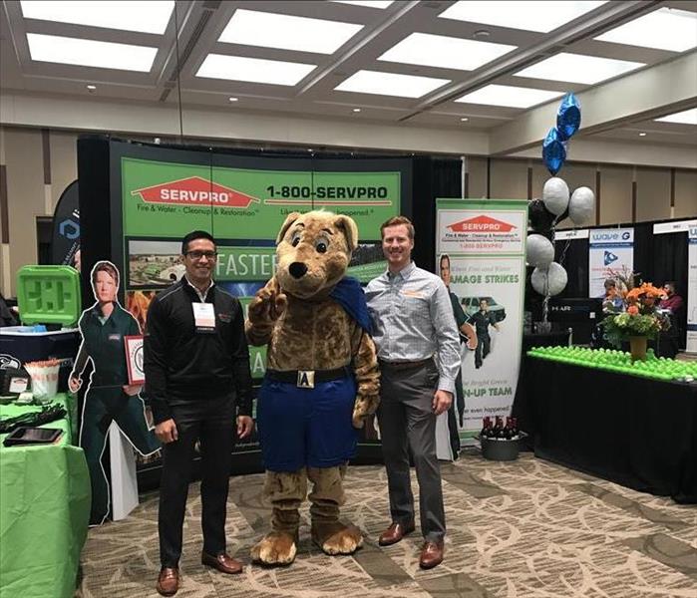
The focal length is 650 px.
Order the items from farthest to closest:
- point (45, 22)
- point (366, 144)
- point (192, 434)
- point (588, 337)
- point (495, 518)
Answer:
point (366, 144) → point (588, 337) → point (45, 22) → point (495, 518) → point (192, 434)

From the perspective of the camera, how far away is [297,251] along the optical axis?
9.38 feet

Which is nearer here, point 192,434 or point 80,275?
point 192,434

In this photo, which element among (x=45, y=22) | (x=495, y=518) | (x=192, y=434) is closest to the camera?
(x=192, y=434)

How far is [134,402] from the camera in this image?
373cm

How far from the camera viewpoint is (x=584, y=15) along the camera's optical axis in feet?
20.2

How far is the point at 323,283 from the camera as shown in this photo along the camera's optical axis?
286 cm

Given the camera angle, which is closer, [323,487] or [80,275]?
[323,487]

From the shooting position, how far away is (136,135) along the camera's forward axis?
31.6ft

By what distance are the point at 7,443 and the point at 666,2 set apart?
20.5ft

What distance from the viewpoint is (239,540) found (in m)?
3.31

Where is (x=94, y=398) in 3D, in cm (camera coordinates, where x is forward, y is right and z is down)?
(360, -140, 55)

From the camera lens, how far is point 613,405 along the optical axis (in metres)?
4.21

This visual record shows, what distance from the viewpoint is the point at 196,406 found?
2.70 m

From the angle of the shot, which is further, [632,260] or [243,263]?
[632,260]

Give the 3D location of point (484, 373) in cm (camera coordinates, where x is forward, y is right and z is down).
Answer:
(495, 103, 56)

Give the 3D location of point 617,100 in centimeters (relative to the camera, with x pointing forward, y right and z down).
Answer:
(858, 354, -262)

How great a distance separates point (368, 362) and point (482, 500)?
4.71 ft

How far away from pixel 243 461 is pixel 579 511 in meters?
2.19

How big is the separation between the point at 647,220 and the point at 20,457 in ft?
43.1

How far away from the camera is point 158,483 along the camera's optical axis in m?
4.12

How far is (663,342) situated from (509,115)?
13.9 ft

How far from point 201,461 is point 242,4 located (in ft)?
15.0
